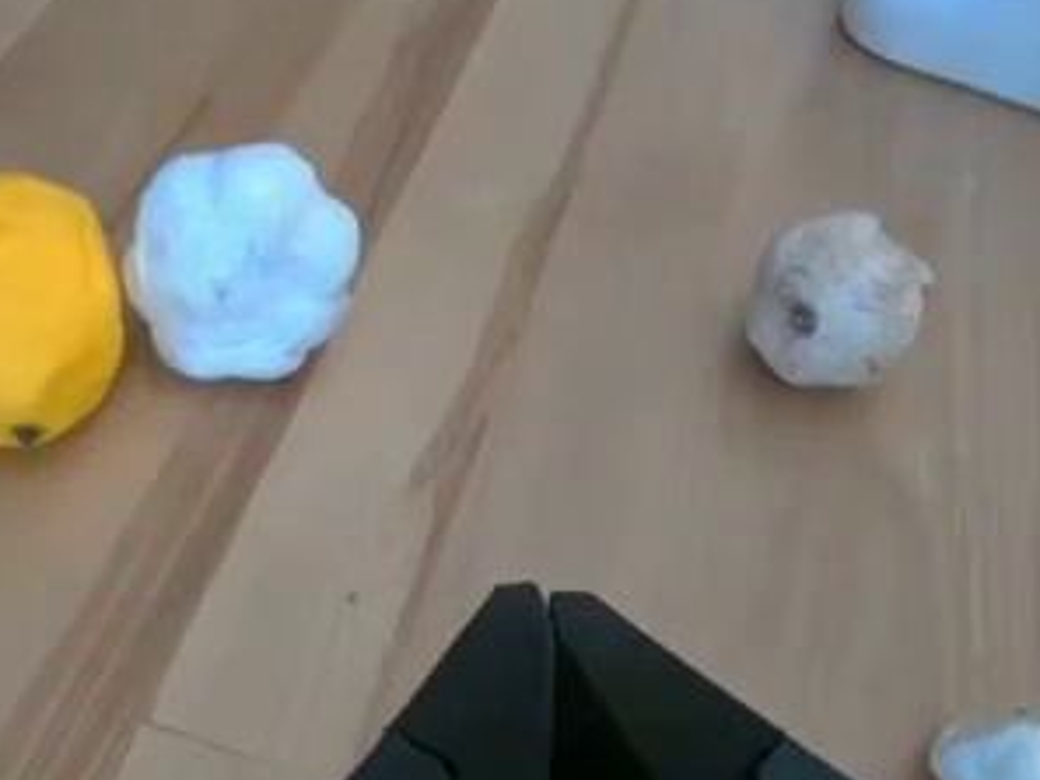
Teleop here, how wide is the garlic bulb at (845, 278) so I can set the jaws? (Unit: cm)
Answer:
I'd put it at 4.1 cm.
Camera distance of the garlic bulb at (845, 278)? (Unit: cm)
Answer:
About 27.7 cm from the camera.
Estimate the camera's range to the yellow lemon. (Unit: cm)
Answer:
Close to 25.1 cm.
